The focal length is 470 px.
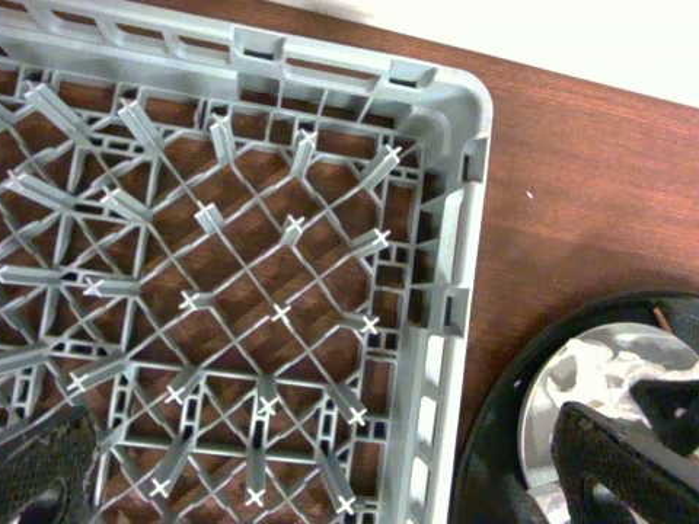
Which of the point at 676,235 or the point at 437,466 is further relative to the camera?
the point at 676,235

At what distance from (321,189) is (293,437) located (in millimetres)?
188

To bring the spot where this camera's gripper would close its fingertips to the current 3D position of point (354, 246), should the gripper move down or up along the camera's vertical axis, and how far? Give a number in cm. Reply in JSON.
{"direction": "up", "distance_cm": 4.6}

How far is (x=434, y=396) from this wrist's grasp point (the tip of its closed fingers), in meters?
0.214

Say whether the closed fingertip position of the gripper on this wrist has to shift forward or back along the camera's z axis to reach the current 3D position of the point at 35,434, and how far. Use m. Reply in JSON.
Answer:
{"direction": "back", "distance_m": 0.019}

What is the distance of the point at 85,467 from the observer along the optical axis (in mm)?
90

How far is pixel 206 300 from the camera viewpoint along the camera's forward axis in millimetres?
344

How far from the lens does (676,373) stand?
398 millimetres

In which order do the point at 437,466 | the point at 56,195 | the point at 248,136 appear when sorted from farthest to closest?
the point at 248,136, the point at 56,195, the point at 437,466

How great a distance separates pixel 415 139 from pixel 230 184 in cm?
14.7

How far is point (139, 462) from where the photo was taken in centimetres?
32.4

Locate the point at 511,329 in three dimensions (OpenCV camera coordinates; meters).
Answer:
(0.135, 0.056, 0.399)

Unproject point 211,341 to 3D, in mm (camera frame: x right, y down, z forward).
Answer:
(-102, 59, 345)

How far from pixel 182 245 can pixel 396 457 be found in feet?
0.719

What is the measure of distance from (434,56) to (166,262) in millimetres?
279

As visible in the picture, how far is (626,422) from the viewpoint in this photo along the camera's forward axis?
38.1 cm

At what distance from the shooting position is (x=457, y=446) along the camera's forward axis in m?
0.377

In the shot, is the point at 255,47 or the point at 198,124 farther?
the point at 198,124

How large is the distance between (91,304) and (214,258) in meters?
0.093

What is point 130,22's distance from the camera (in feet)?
0.902

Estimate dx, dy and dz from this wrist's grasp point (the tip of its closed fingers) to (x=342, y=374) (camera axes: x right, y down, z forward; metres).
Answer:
(0.000, 0.052, 0.263)

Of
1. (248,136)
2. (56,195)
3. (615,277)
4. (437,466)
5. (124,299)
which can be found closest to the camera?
(437,466)

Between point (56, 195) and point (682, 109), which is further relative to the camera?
point (682, 109)

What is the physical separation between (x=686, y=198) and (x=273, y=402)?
409mm

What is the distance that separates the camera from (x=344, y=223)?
371 mm

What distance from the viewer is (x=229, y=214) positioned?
35.6 centimetres

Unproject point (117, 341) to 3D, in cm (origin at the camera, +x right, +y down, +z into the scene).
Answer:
(-16.7, 5.7, 33.1)
